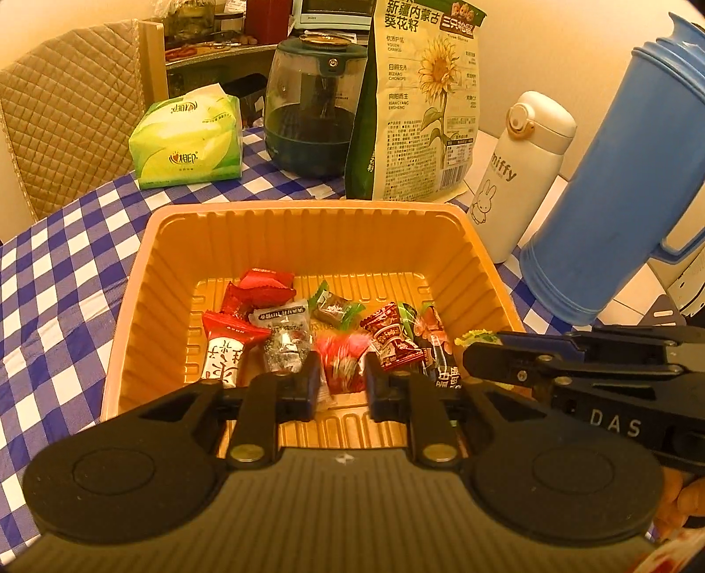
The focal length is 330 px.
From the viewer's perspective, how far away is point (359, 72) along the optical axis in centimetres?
28.9

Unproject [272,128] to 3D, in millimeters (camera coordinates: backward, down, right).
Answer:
(-341, -170, -82)

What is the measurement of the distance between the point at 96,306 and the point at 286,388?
9.73 inches

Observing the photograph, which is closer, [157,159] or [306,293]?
[306,293]

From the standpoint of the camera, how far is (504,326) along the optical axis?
0.704 feet

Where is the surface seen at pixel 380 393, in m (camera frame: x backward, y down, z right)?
(-0.099, 0.036, 0.011)

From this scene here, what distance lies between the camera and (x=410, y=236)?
11.23 inches

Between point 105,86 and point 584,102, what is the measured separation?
128.4cm

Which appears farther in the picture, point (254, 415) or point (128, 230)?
point (128, 230)

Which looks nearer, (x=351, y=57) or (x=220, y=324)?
(x=220, y=324)

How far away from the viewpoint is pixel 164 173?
32.6 centimetres

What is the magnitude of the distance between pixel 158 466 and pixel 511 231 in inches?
13.31

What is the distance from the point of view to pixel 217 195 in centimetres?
34.8

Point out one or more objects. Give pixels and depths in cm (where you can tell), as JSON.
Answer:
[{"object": "dark glass jar", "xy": [313, 106]}, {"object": "quilted chair", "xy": [66, 115]}, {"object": "tall blue thermos", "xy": [626, 185]}, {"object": "orange plastic tray", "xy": [309, 234], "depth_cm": 26.7}, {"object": "sunflower seed bag", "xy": [419, 102], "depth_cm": 29.2}, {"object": "green tissue pack", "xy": [190, 141], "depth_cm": 30.9}]

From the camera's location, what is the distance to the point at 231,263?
0.882 feet

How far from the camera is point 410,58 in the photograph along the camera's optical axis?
259mm

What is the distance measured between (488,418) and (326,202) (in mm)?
218

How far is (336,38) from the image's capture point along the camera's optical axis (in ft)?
0.943
